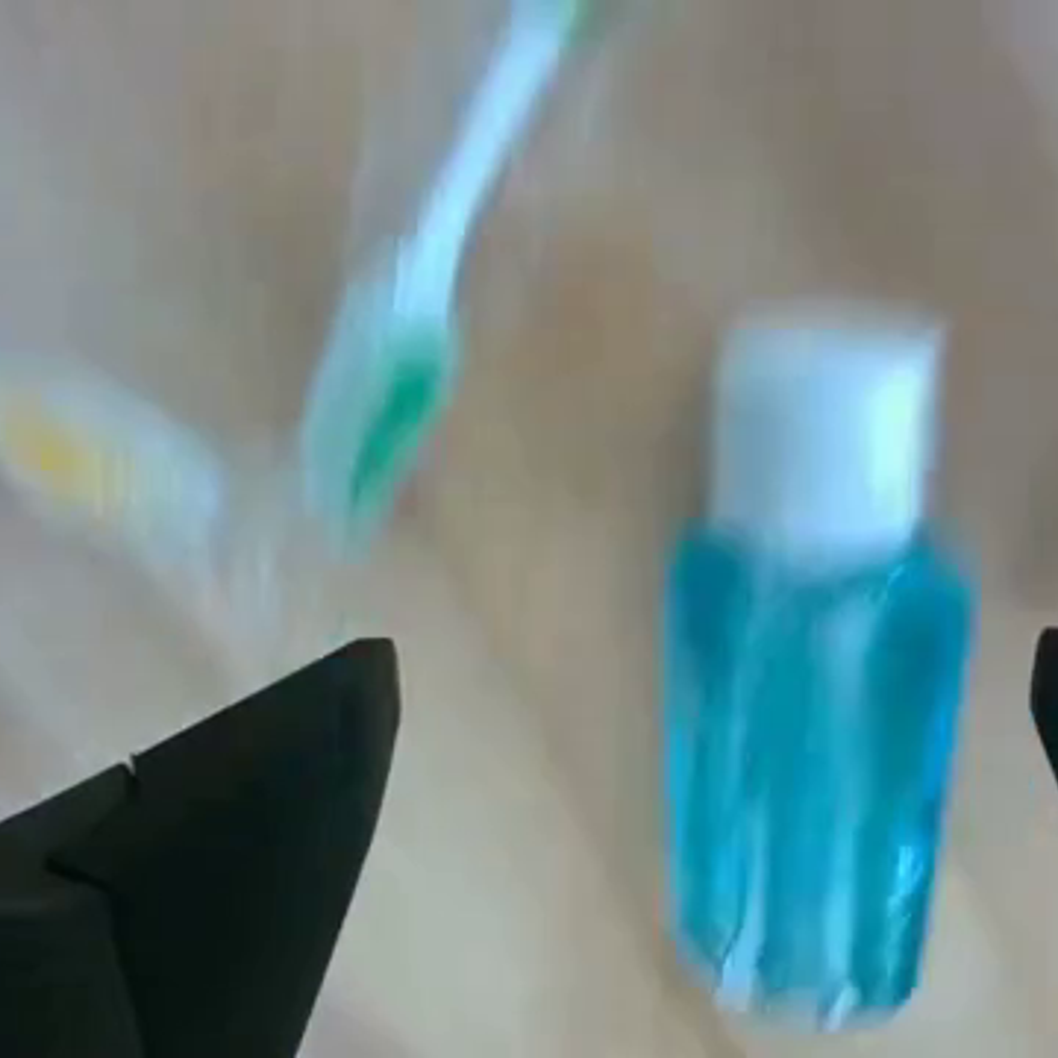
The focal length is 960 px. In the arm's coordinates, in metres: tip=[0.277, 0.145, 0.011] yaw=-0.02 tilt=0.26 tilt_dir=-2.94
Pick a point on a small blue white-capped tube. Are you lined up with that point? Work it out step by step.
Small blue white-capped tube: pixel (806, 706)
Where the gripper would land: (748, 651)
Gap right in the picture: about 0.007 m
Gap up in the picture: about -0.006 m
Picture right, in the arm's axes = (cos(yaw), sin(yaw)) = (cos(-0.02), sin(-0.02)) = (1.000, -0.020)
Picture up, in the arm's axes = (-sin(yaw), cos(yaw)) = (0.020, 1.000)
Move = gap right * picture right + gap up * picture up = 0.007 * (1.000, -0.020) + (-0.006) * (0.020, 1.000) = (0.007, -0.006) m
Goal = tip + move = (0.277, 0.145) + (0.007, -0.006) = (0.284, 0.139) m
Length of the move = sqrt(0.007^2 + (-0.006)^2) = 0.009 m
Lined up (within 0.02 m)? 0.009 < 0.02, so yes
